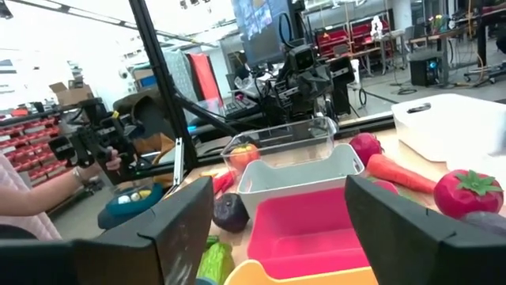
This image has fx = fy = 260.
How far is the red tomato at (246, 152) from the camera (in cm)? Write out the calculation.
Real size ≈ 6.2 cm
Edge pixels: (231, 164), (255, 147)
Size in pixels = sqrt((255 - 231)^2 + (164 - 147)^2) = 29 px
Depth = focal length * real size / size in pixels = 260 * 6.2 / 29 = 55.6 cm
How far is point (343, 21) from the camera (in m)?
3.888
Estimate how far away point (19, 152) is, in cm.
287.2
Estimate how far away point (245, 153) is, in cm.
51.2
